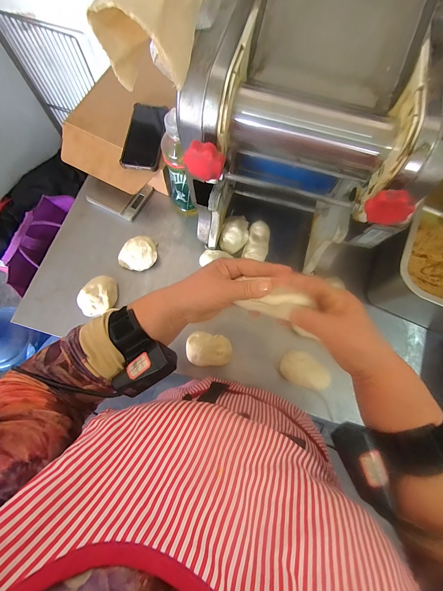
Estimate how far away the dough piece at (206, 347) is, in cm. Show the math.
Opposite edges: (185, 349), (232, 349)
Real size ≈ 9.2 cm
Apparent size = 232 − 185 = 47 px
Focal length ≈ 260 px
Depth = focal length × real size ÷ apparent size = 260 × 9.2 ÷ 47 = 50.9 cm
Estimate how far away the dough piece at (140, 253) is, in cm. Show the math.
Opposite edges: (118, 254), (157, 254)
Real size ≈ 8.7 cm
Apparent size = 157 − 118 = 39 px
Depth = focal length × real size ÷ apparent size = 260 × 8.7 ÷ 39 = 58.0 cm
